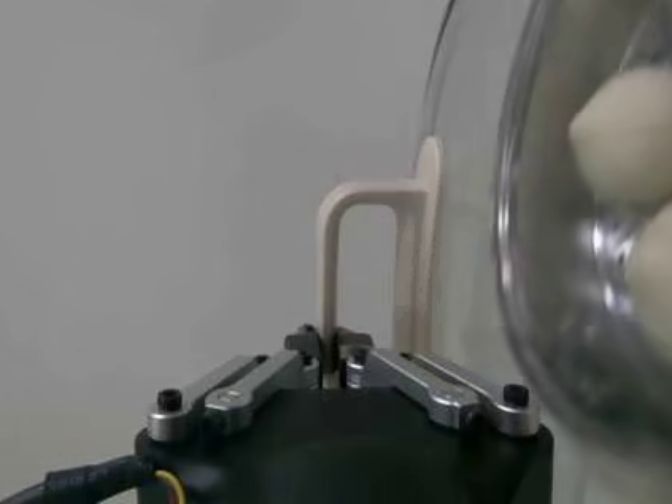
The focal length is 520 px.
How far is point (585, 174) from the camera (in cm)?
31.3
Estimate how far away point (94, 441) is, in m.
0.576
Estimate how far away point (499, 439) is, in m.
0.147
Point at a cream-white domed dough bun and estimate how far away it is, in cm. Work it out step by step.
Pixel: (637, 129)
Opposite edges: (637, 69), (637, 202)
Span in pixels = 202 - 69 = 133 px
Physical span: about 7.5 cm
Distance = focal length * physical span / span in pixels = 520 * 7.5 / 133 = 29.3 cm
